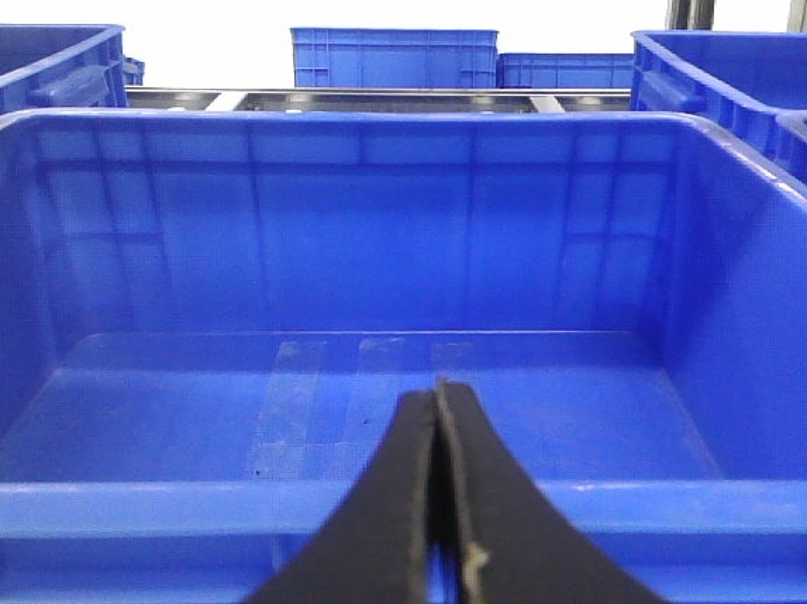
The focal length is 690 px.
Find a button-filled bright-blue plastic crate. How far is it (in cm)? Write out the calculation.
Position in the image: (333, 58)
Edges: (294, 57), (496, 59)
Size in pixels = sqrt((496 - 294)^2 + (59 - 57)^2) = 202 px
Physical size: about 41.2 cm
Depth = focal length * physical size / size in pixels = 690 * 41.2 / 202 = 140.7 cm
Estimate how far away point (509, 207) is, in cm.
45.2
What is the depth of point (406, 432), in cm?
9.6
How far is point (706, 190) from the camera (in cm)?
40.2
